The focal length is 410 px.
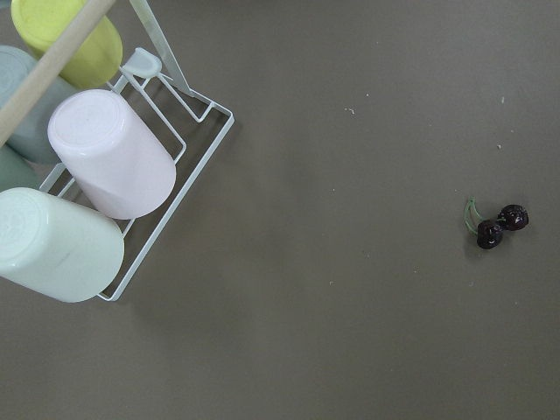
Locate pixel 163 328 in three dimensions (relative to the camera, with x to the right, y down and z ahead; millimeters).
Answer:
(-114, 113, 396)

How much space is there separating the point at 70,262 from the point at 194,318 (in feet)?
0.498

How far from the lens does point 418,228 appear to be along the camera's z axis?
1.356ft

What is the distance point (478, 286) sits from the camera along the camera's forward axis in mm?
399

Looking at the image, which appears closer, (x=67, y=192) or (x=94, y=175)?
(x=94, y=175)

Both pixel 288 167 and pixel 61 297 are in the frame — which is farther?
pixel 288 167

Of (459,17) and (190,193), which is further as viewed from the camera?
(459,17)

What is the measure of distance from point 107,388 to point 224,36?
391 mm

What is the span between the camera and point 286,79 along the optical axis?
0.454 m

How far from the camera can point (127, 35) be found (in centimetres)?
47.1

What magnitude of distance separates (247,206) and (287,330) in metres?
0.131

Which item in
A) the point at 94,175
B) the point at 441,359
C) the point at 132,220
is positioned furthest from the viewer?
the point at 132,220

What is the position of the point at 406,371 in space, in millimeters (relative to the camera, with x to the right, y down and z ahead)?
(119, 150, 383)

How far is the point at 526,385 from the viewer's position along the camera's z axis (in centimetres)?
37.8

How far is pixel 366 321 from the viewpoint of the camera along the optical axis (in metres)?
0.394

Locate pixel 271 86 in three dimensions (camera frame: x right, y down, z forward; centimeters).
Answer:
(-1.0, -14.0, 45.2)

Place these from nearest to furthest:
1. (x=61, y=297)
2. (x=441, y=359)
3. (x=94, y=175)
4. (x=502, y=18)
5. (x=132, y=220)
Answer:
(x=94, y=175) < (x=61, y=297) < (x=441, y=359) < (x=132, y=220) < (x=502, y=18)

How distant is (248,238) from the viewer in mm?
414

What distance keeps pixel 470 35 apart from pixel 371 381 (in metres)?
0.391

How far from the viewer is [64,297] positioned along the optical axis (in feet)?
0.996

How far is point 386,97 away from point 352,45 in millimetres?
74

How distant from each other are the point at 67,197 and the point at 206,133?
16.0 cm

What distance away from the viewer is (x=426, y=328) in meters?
0.391
